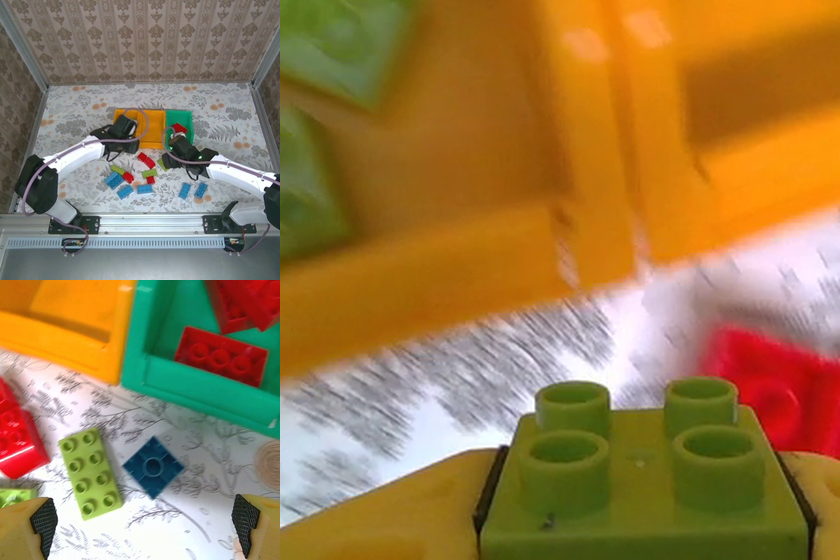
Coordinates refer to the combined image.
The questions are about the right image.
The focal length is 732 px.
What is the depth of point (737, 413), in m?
0.09
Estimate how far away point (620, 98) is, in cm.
12.5
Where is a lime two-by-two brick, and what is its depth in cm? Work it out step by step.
Pixel: (642, 523)
Edge pixels: (483, 527), (811, 527)
Span in pixels = 811 - 483 = 328 px
Real span ≈ 3.2 cm
Depth = focal length × real span / span in pixels = 732 × 3.2 / 328 = 7.1 cm
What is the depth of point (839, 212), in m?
0.20
